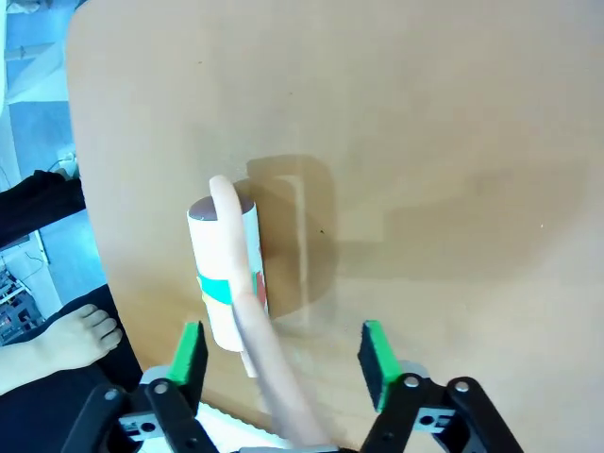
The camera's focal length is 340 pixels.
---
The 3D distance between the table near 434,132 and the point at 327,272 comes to 115 millimeters.
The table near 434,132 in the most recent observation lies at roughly 158 millimeters from the camera.
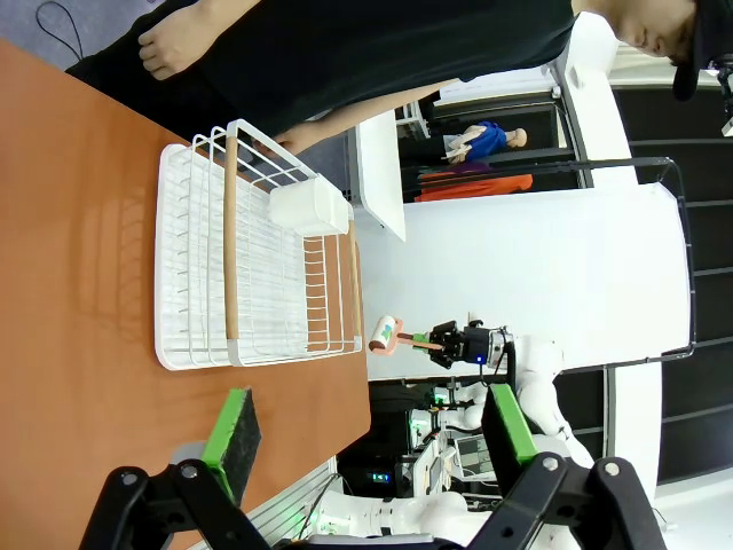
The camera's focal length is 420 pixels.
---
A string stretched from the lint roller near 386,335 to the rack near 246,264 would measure 418 millimeters.
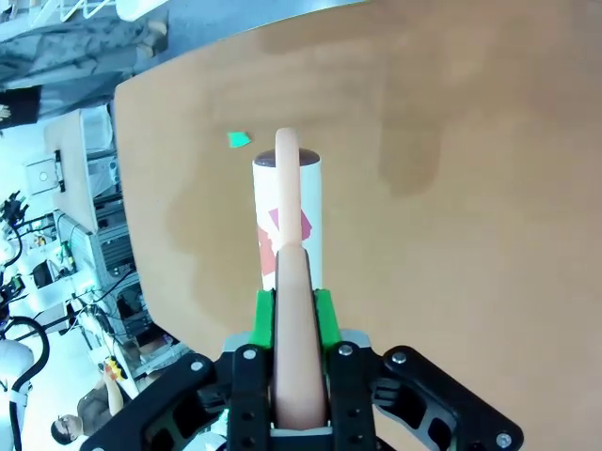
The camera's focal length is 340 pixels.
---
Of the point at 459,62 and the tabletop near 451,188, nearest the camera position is the point at 459,62.
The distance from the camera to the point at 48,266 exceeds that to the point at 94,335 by 848 millimeters.
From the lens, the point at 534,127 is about 220 millimeters away.
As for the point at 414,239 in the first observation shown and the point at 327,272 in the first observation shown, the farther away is the point at 327,272 in the first observation shown.
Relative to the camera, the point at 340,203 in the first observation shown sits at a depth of 201 millimeters.
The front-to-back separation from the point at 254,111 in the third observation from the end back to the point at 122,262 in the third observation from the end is 131 millimeters.
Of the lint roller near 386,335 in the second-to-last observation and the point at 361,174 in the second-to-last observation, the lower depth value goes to the lint roller near 386,335 in the second-to-last observation.
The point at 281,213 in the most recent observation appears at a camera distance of 175 millimeters.
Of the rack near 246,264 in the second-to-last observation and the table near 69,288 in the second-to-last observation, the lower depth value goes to the table.
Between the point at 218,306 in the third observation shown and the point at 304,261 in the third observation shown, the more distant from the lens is the point at 218,306 in the third observation shown.
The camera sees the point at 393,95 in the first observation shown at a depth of 159 millimeters.
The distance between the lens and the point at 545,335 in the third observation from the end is 170 millimeters.
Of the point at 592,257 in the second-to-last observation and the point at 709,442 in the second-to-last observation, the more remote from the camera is the point at 709,442 in the second-to-last observation.
